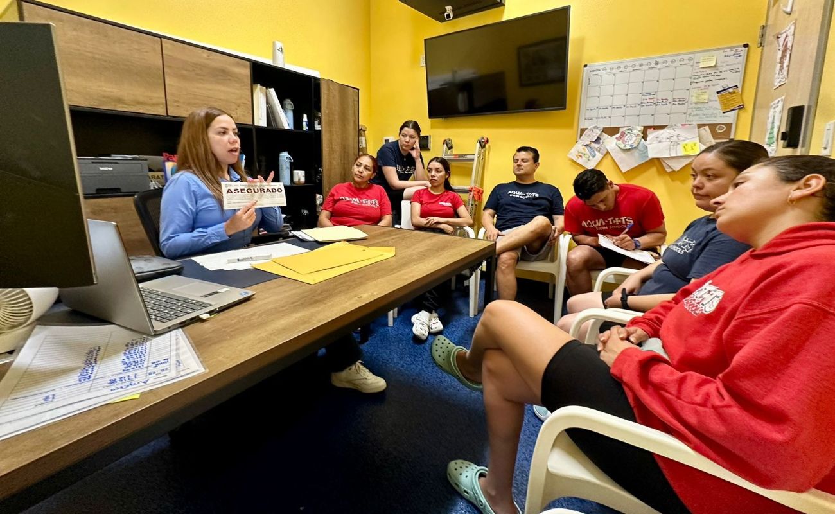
[request] what length is the yellow envelope seen at (325, 272)
Answer in m. No need to be exact.
[reply] 0.4 m.
[request] From end to end, how long is the printed document on desk seen at (247, 257) in m? No need to be exact.
[reply] 0.3 m.
[request] What's the distance from my viewpoint to the yellow envelope seen at (325, 272) in m? No need to be exact.
[reply] 1.1 m.
